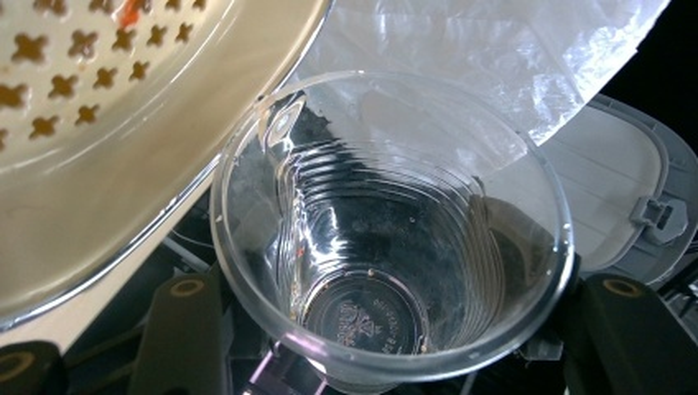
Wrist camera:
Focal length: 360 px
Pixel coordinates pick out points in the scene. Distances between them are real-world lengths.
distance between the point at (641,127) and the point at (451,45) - 30.1cm
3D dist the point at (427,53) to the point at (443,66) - 1.1cm
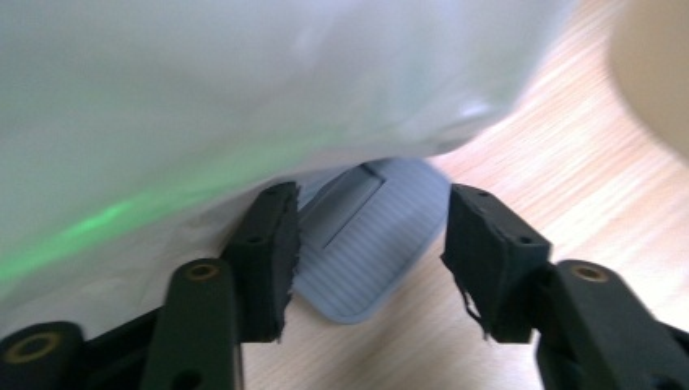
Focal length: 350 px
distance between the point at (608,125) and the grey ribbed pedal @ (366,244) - 11.4cm
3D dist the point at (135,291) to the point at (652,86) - 21.9cm
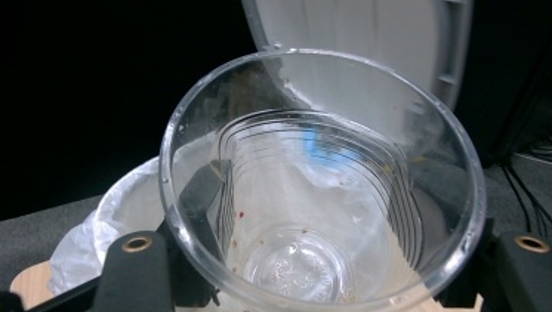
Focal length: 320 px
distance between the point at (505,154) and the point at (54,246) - 206.2cm
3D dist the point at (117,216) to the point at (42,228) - 136.7cm
